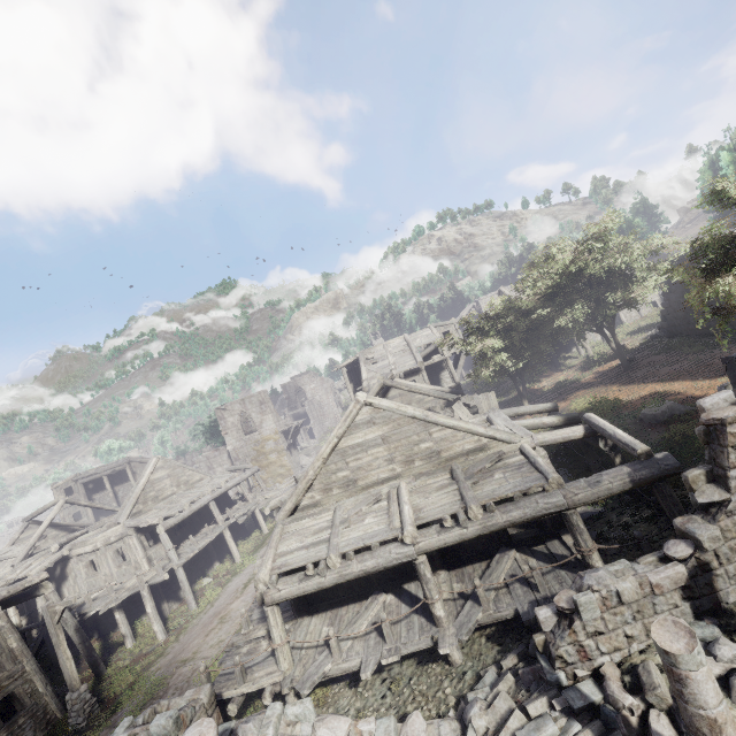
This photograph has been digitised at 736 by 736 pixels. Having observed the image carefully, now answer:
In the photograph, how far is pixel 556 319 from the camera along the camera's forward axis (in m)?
20.2

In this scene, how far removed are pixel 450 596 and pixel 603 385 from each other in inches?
597

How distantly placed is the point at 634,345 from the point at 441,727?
87.5 feet

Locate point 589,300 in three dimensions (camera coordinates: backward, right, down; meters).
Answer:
(-19.67, 11.83, -3.60)

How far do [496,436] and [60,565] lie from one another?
27815 millimetres

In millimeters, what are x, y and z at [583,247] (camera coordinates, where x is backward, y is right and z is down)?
(-17922, 10501, -5853)

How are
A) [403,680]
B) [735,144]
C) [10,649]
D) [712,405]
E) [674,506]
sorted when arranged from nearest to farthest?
1. [712,405]
2. [674,506]
3. [403,680]
4. [10,649]
5. [735,144]

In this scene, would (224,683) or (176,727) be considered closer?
(176,727)

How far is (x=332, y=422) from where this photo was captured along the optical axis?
66312 millimetres

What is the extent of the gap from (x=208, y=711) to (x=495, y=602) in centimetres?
744

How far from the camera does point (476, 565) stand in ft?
38.3

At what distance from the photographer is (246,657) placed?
11.7 metres

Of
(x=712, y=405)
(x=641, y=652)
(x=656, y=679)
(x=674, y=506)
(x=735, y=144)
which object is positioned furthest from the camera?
(x=735, y=144)

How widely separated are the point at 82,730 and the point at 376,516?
1483cm

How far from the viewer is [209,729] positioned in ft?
18.0

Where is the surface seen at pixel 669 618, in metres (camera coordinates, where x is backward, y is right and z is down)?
(-5.12, 4.20, 3.48)

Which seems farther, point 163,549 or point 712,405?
point 163,549

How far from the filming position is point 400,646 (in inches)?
382

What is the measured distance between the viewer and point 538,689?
7.45 m

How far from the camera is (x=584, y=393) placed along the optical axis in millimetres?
20891

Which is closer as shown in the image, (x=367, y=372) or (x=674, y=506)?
(x=674, y=506)

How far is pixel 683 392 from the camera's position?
15461 mm

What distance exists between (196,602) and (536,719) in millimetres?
20481
